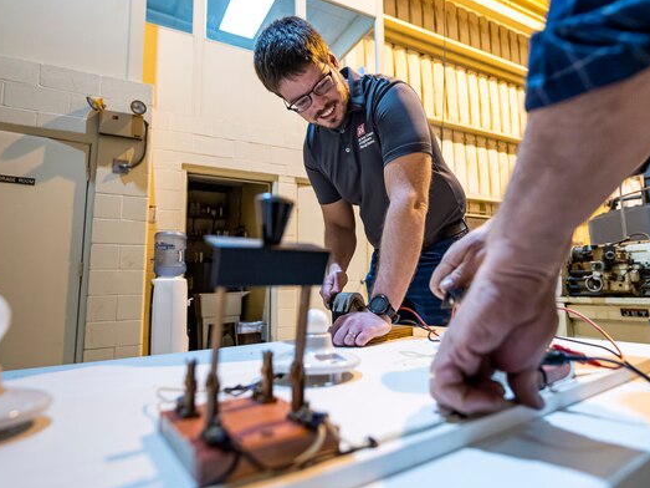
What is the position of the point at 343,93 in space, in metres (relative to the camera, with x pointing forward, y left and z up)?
(1.31, -0.07, 0.47)

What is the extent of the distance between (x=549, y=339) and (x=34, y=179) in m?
2.64

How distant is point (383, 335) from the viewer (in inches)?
38.4

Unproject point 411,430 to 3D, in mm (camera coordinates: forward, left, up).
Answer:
(392, -84, -176)

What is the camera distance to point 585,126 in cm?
32

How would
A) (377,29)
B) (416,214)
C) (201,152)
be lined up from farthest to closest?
(377,29), (201,152), (416,214)

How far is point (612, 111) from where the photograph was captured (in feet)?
1.04

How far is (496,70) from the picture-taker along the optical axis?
4.85m

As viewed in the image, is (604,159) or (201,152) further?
(201,152)

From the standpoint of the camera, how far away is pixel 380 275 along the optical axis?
111cm

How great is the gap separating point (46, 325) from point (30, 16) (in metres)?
1.68

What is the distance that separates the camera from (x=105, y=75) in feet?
8.30

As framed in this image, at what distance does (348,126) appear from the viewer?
1.37m

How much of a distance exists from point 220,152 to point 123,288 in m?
1.12

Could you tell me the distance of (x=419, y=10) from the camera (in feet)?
14.1

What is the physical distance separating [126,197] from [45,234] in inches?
17.1

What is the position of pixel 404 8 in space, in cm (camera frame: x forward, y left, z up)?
(421, -84, 244)

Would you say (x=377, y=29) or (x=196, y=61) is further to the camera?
(x=377, y=29)

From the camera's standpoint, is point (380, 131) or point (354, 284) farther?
point (354, 284)

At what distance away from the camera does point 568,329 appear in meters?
3.11

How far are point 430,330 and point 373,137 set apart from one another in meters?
0.61

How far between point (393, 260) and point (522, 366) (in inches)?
26.8

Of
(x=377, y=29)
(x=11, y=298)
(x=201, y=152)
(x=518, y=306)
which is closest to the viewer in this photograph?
(x=518, y=306)
